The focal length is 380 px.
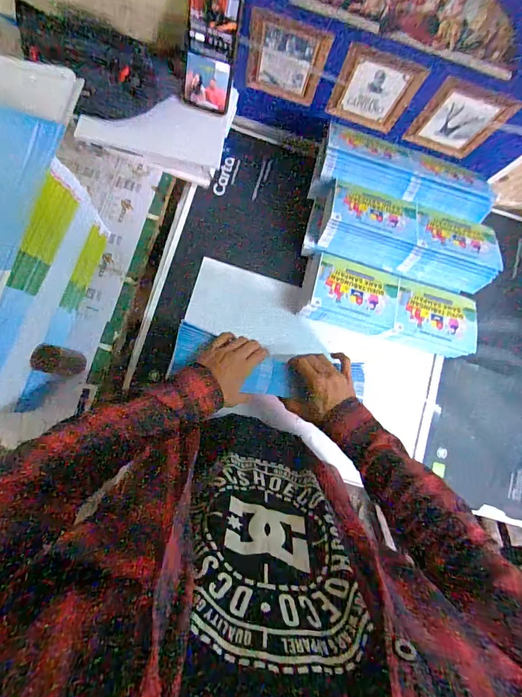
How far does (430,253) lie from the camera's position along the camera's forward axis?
648 mm

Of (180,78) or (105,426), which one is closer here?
(105,426)

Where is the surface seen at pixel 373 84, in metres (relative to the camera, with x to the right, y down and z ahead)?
(0.178, -0.423, 0.586)

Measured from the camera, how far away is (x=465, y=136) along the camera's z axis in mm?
641

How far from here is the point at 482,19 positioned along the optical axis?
45.1 cm

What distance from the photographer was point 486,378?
789mm

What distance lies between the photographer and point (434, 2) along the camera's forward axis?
17.64 inches

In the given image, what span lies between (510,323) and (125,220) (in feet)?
2.577

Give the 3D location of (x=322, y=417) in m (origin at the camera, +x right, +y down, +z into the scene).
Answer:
(0.086, 0.095, 0.544)

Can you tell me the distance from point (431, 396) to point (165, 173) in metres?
0.656

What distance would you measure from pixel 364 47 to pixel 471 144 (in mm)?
265

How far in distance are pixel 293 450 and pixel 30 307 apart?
1.249 feet

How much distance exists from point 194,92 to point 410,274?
0.492 m

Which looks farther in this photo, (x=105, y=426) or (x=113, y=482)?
(x=105, y=426)

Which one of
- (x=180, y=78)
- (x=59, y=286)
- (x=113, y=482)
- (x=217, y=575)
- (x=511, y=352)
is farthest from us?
(x=511, y=352)

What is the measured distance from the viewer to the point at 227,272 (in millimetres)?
735

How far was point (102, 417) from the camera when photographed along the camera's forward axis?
17.35 inches

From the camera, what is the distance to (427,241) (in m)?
0.639

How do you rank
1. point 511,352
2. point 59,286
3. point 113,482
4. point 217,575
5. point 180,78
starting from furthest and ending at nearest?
1. point 511,352
2. point 180,78
3. point 59,286
4. point 113,482
5. point 217,575

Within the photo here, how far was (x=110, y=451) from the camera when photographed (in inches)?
15.21

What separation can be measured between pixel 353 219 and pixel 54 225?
447mm

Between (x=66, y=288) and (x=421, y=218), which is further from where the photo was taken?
(x=421, y=218)

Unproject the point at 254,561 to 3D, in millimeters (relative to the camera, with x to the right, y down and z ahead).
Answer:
(-5, 156, 289)
